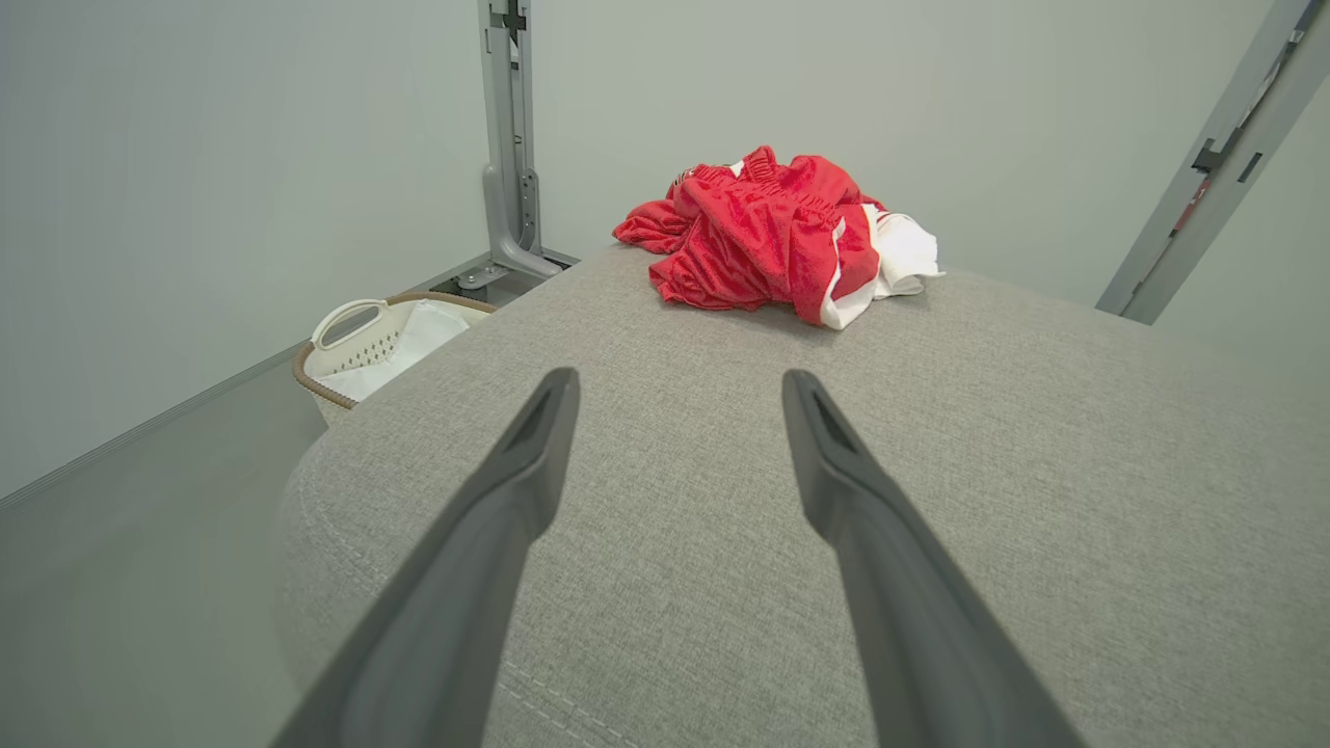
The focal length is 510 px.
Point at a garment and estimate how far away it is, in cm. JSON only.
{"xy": [769, 230], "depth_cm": 32.1}
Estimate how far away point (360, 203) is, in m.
0.72
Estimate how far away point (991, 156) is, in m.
0.66
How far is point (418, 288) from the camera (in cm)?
86.5
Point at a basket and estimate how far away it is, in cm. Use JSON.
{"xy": [367, 344], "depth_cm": 69.4}
